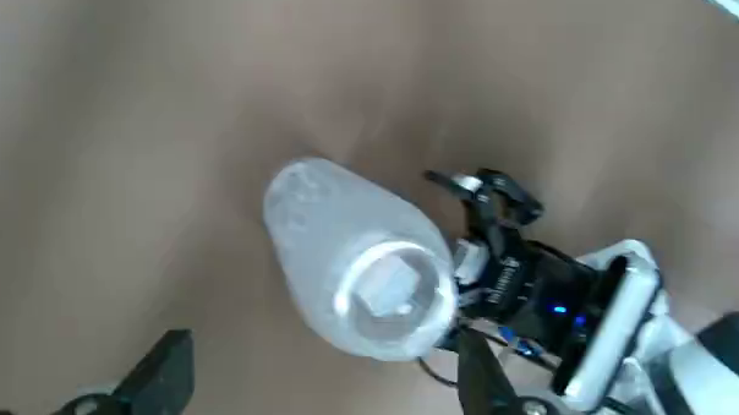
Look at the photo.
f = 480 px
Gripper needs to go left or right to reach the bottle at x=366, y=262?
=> right
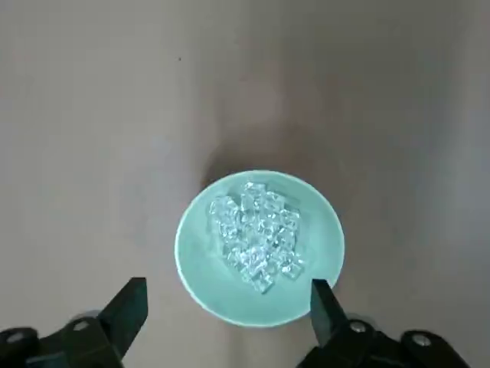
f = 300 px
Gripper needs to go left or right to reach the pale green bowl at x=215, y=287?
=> left
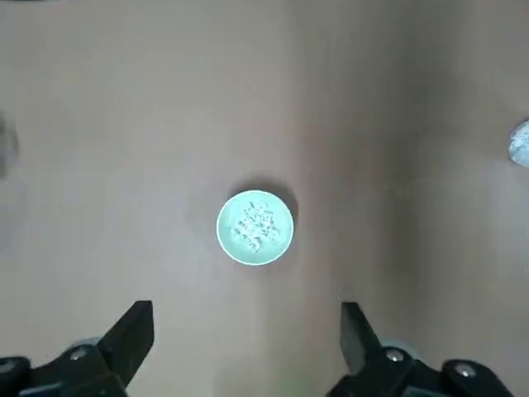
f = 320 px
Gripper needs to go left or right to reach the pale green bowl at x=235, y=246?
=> left
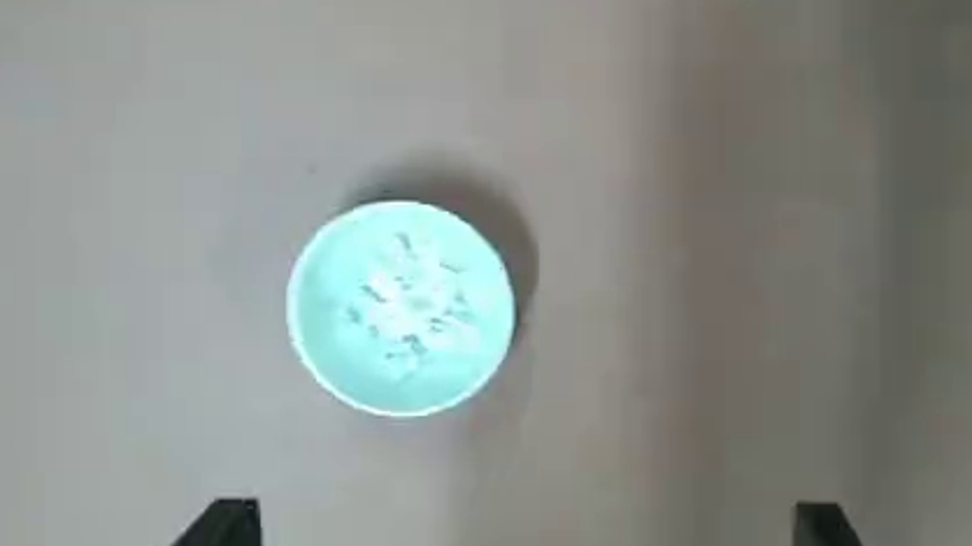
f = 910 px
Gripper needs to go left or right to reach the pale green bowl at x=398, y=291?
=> left
